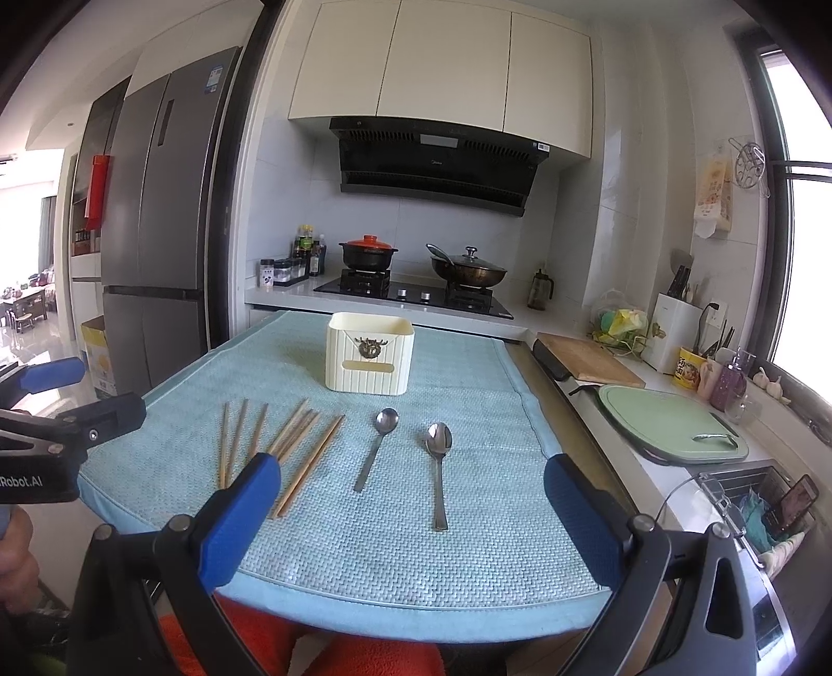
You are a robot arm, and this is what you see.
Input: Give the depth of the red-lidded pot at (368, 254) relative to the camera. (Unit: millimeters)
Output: 1222 mm
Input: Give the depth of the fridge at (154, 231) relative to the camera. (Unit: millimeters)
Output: 927 mm
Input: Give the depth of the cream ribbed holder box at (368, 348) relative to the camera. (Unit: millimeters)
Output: 572 mm
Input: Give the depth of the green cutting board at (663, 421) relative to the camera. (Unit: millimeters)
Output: 467 mm
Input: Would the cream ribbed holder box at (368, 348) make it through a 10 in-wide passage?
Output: yes
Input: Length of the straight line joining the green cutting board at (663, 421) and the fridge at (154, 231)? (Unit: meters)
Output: 1.748 m
